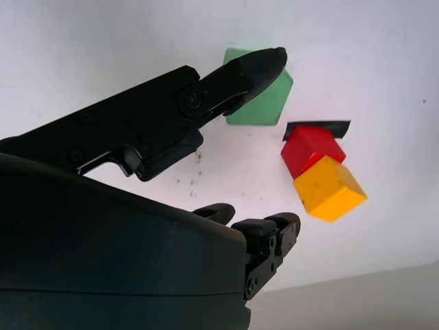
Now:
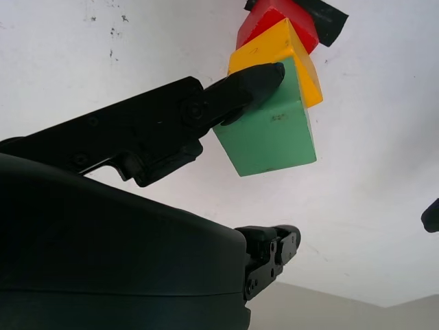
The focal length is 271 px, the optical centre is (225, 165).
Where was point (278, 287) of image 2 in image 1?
[342, 286]
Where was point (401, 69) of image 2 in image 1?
[394, 132]
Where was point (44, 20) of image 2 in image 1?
[142, 191]
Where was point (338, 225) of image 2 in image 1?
[378, 228]
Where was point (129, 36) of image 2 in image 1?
[203, 178]
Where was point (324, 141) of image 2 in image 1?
hidden
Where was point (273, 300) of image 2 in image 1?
[343, 299]
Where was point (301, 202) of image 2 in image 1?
[345, 224]
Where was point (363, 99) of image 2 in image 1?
[373, 154]
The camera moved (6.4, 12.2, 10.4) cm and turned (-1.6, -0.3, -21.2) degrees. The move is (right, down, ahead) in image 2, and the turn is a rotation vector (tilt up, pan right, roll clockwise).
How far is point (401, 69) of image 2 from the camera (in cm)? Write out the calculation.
Same point in image 1: (394, 132)
Lens distortion: small
Without the rotation = (394, 132) rotated by (1.6, 0.3, 21.2) degrees = (398, 188)
Parallax in y = 188 - 69 = 119 px
Pixels from centre = 188 - 165 = 23 px
Depth = (focal length * move down - pixels from centre * move ahead) / parallax = (271 * 12.2 - 23 * 10.4) / 119 = (3306.2 - 239.2) / 119 = 3067 / 119 = 25.8 cm
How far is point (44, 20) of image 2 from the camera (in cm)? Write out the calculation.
Same point in image 1: (142, 191)
Lens distortion: small
Without the rotation = (142, 191) rotated by (1.6, 0.3, 21.2) degrees = (141, 152)
Parallax in y = 152 - 20 = 132 px
Pixels from centre = 152 - 165 = -13 px
Depth = (focal length * move down - pixels from centre * move ahead) / parallax = (271 * 12.2 - (-13) * 10.4) / 132 = (3306.2 - (-135.2)) / 132 = 3441.4 / 132 = 26.1 cm
